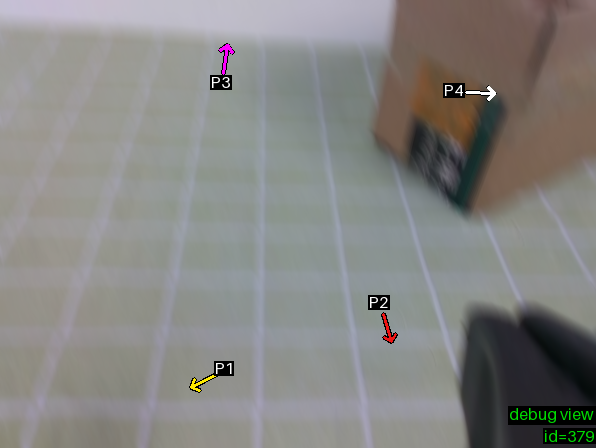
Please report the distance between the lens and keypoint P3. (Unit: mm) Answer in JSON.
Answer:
{"result_mm": 600}
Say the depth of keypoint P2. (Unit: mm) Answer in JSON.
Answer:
{"result_mm": 309}
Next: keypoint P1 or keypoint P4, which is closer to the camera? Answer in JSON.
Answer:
{"result": "keypoint P1"}
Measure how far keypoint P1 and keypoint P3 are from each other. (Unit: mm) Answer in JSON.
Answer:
{"result_mm": 418}
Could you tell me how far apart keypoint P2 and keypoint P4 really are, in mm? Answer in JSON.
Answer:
{"result_mm": 164}
